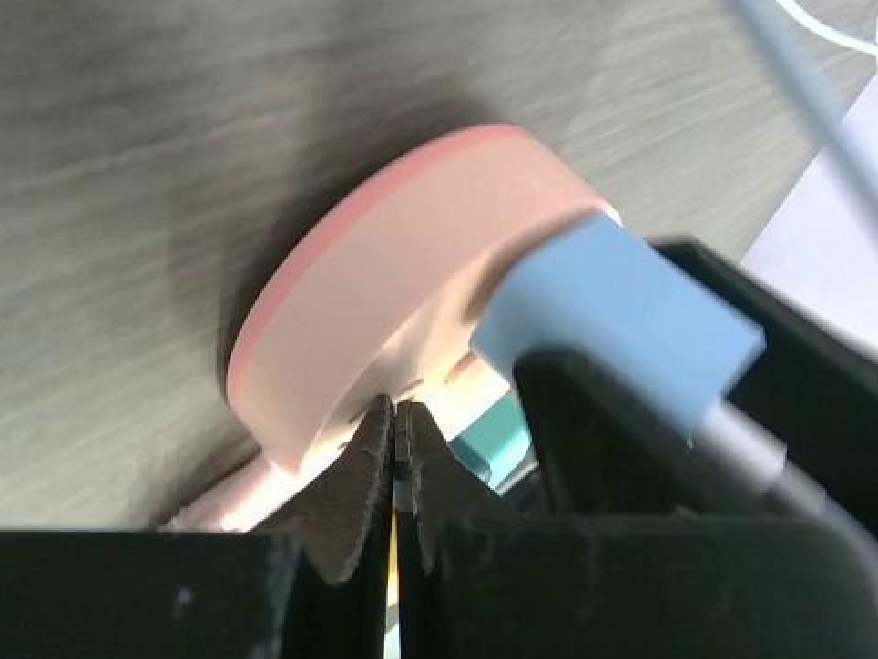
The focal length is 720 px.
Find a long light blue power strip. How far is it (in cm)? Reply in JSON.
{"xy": [598, 294], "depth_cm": 13.4}
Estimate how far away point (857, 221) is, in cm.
60.9
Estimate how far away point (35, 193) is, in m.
0.099
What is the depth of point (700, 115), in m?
0.288
